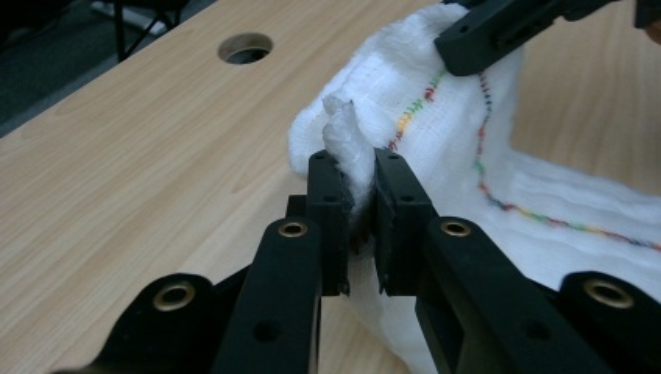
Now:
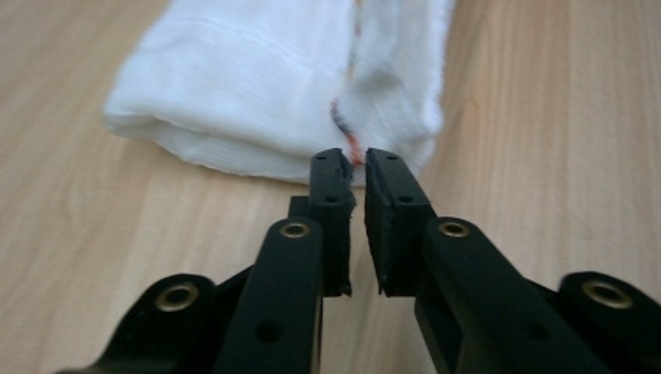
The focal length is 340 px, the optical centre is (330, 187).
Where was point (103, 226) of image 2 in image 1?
out of view
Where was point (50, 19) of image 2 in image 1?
hidden
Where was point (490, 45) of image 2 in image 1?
out of view
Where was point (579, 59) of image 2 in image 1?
out of view
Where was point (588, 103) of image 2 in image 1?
out of view
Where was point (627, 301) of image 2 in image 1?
on the gripper
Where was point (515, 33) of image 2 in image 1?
out of view
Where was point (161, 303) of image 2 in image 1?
on the gripper
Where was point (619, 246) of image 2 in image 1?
out of view
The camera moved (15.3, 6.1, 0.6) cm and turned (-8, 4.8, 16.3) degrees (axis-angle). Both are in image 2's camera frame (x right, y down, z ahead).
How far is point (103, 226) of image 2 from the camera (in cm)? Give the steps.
Same point in image 1: out of view, so can't triangulate
Estimated depth ≈ 14.2 cm
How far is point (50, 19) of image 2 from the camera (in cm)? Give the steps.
Same point in image 1: hidden, so can't triangulate
Estimated depth ≈ 21.1 cm
